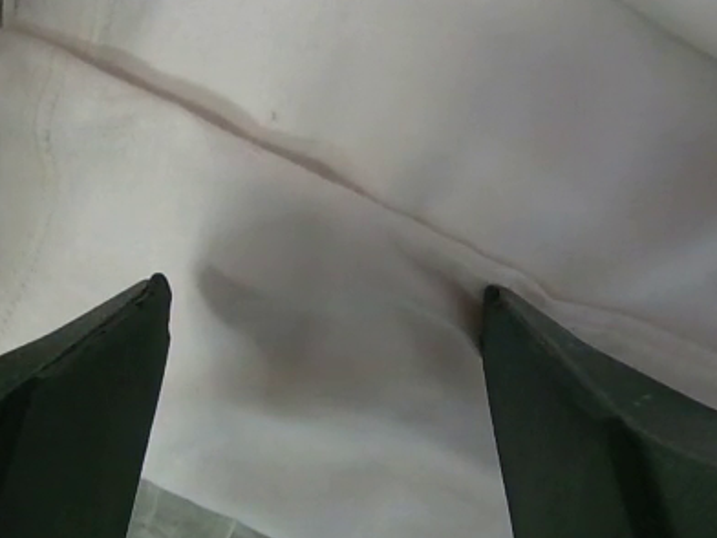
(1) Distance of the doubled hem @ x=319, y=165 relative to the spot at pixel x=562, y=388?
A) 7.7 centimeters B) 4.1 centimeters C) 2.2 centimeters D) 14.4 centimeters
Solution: A
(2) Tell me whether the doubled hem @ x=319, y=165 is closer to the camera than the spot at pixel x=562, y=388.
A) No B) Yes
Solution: A
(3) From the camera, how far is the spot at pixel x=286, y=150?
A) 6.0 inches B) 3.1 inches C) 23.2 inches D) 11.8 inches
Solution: A
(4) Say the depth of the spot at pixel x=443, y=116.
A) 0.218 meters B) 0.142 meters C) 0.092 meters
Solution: B
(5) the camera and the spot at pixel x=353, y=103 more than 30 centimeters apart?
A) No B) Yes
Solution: A
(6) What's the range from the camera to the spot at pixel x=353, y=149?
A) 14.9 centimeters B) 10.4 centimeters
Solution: A
